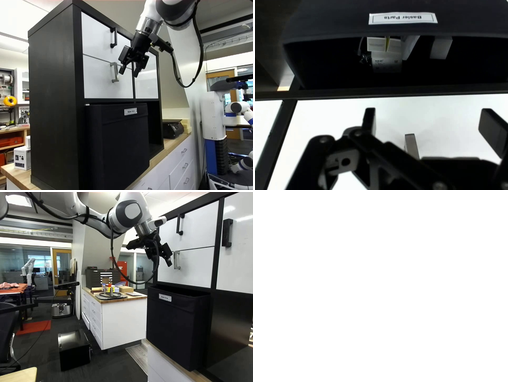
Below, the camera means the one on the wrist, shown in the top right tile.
- Has the handle seen at (x=411, y=145) got more than 100 mm of space between it and the camera? (Y/N)
- Y
- Estimate the camera's range to the spot at pixel (x=302, y=163).
- about 92 mm
- Is the spot at pixel (x=451, y=156) nearer to the point the photo was taken from than the spot at pixel (x=370, y=42)? (Y/N)
- Y
- Would you say the spot at pixel (x=277, y=53) or the spot at pixel (x=504, y=179) is farther from the camera?
- the spot at pixel (x=277, y=53)
- What is the distance between the spot at pixel (x=451, y=156) and the handle seen at (x=411, y=145), measured point to point?
- about 59 mm
